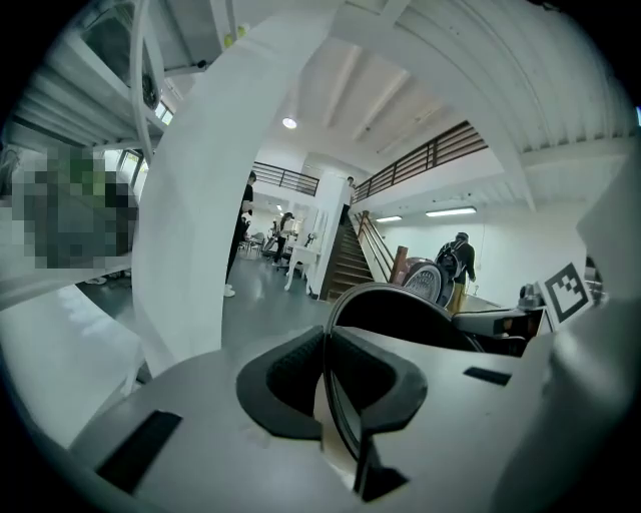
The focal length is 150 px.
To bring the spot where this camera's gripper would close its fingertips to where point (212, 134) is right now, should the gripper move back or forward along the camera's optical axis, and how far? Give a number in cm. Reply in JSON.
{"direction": "forward", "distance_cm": 15.0}

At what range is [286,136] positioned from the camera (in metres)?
4.822

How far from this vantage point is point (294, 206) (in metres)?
5.473

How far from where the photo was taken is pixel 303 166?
551.3 cm

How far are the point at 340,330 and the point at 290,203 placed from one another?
230.89 inches

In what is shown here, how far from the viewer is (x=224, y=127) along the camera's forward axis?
0.277 m

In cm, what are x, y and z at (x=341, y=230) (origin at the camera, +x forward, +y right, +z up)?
(241.7, 27.5, 38.2)

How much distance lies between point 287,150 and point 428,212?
5272mm

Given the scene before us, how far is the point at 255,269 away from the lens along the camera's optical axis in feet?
10.293

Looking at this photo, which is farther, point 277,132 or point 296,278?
point 277,132

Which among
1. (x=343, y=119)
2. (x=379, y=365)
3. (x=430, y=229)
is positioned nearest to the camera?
(x=379, y=365)

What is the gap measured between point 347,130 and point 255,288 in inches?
237.46

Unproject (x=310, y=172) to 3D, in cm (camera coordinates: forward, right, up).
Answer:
(564.4, -53.1, 330.2)

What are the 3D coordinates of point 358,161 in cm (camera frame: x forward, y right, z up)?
(559.1, 140.2, 383.8)

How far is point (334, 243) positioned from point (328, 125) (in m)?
5.072

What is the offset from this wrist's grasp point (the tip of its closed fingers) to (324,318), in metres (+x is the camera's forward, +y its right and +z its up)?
(1.824, -0.009, -0.805)

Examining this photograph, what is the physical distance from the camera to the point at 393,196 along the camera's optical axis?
3.393 meters

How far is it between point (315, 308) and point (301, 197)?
4.623m

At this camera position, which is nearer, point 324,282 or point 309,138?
point 324,282

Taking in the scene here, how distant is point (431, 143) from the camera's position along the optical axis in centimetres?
237.7

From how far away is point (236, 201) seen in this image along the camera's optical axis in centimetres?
47.3

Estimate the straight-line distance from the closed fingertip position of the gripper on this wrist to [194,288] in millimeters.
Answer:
438

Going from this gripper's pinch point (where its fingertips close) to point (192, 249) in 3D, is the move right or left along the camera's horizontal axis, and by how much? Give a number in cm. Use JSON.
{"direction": "left", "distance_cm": 33.9}

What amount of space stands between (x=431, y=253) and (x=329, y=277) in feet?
8.772

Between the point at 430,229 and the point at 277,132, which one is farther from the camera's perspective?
the point at 277,132

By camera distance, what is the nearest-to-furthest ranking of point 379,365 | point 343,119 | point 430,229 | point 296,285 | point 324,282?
1. point 379,365
2. point 324,282
3. point 296,285
4. point 430,229
5. point 343,119

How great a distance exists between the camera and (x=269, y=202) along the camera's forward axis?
5.324m
